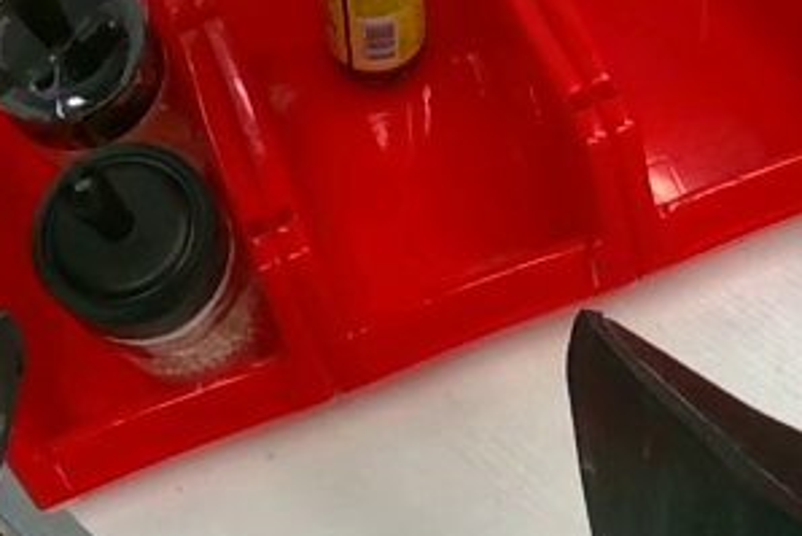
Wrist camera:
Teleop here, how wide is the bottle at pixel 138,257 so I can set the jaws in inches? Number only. 2.3
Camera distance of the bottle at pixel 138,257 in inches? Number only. 13.2
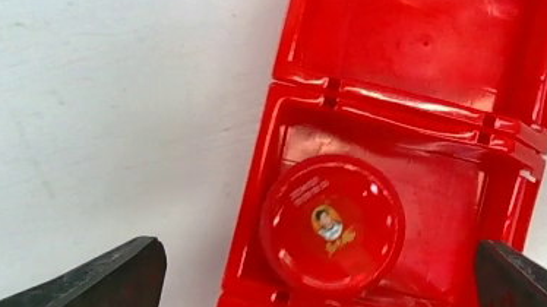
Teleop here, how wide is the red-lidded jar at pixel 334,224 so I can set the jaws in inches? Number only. 2.5
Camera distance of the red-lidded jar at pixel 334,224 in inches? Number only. 10.2
